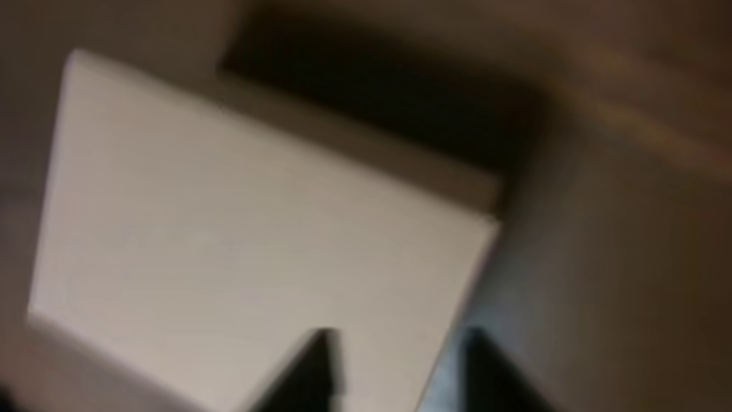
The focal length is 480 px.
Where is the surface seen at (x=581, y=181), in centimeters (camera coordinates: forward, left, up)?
(24.8, -11.7, 1.3)

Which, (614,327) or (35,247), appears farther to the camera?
(35,247)

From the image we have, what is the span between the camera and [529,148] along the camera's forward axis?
0.833 feet

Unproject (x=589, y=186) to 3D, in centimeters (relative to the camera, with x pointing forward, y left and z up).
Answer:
(24.8, -12.1, 1.0)

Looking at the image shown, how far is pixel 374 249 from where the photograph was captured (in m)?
0.18

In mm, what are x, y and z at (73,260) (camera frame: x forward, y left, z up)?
(210, 124, -23)

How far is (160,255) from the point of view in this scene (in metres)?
0.20

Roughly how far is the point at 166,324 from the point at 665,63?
0.26 metres

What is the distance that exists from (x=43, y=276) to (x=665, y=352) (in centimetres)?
31.0

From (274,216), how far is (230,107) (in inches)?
1.98

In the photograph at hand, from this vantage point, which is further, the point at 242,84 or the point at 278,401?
the point at 242,84

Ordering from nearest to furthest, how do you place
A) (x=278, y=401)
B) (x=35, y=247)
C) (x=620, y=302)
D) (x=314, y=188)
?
(x=278, y=401)
(x=314, y=188)
(x=620, y=302)
(x=35, y=247)

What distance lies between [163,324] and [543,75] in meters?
0.22

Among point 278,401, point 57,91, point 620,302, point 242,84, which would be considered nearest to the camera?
point 278,401

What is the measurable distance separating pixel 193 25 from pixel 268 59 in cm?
5.7

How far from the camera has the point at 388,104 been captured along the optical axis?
0.27 metres

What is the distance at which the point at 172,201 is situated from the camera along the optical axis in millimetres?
199

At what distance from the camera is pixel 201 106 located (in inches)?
7.79

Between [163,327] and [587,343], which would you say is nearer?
[163,327]

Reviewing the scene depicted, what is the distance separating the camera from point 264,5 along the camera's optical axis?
0.942 feet

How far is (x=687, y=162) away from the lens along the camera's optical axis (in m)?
0.23

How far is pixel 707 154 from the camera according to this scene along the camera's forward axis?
0.743 ft

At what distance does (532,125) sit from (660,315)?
125 mm
